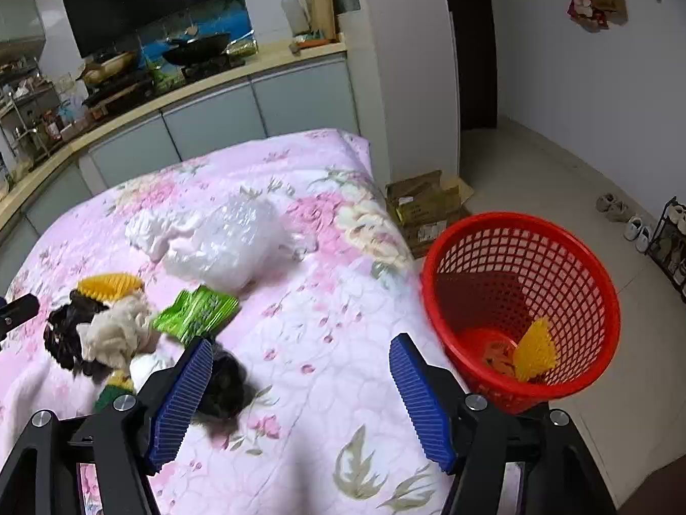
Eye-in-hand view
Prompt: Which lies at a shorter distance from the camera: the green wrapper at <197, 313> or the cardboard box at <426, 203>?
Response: The green wrapper.

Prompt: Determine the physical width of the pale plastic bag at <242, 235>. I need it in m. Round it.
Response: 0.09 metres.

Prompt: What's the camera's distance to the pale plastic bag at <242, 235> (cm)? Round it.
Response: 23 centimetres.

